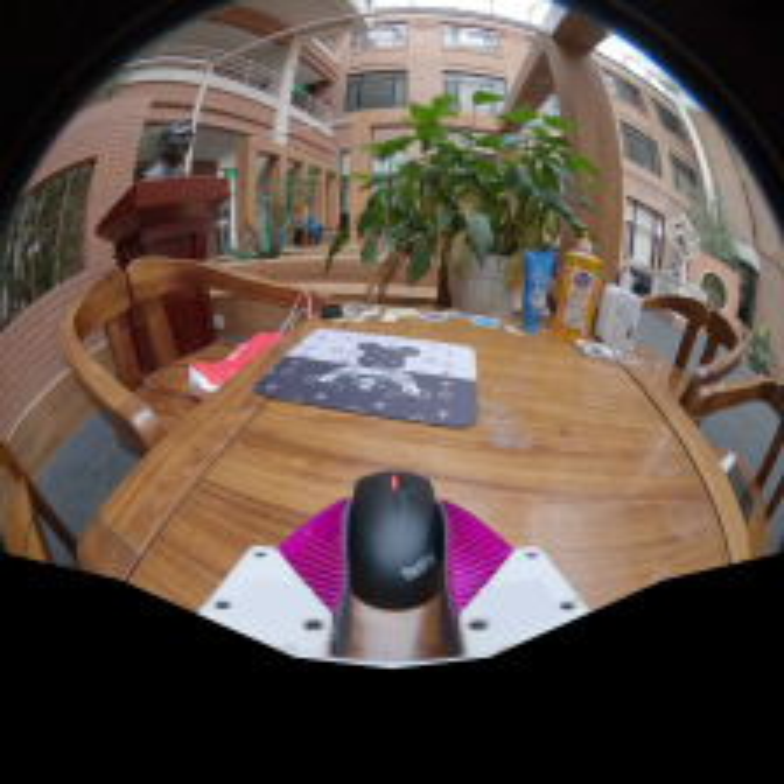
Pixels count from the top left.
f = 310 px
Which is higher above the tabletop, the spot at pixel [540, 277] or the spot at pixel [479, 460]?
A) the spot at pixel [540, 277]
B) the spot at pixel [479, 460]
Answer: A
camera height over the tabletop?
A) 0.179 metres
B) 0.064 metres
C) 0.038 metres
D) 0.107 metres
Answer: A
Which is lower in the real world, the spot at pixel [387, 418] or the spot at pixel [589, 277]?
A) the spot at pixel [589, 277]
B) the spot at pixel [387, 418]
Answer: B
